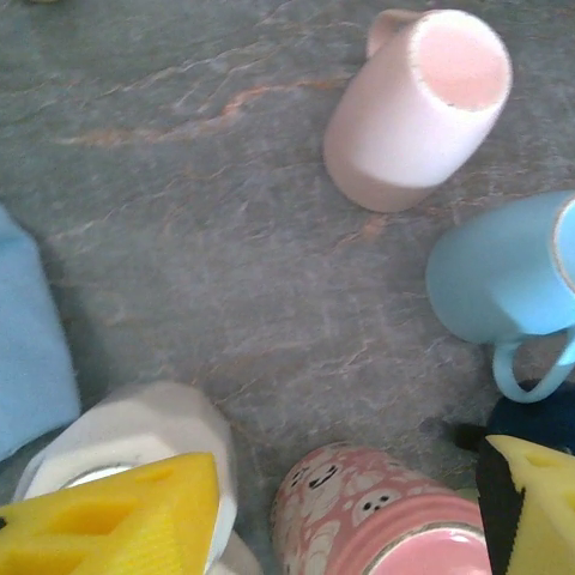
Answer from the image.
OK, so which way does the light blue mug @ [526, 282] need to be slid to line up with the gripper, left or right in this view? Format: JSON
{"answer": "left"}
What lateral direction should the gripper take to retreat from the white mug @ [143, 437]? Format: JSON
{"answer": "right"}
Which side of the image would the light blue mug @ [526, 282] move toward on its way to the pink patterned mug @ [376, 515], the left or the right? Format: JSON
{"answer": "left"}
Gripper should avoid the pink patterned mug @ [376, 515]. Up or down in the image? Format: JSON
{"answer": "up"}
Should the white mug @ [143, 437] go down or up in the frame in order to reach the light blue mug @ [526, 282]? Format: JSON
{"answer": "up"}
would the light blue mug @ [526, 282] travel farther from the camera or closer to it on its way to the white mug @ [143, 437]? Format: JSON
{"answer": "closer"}
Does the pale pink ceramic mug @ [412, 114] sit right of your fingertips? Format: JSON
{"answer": true}
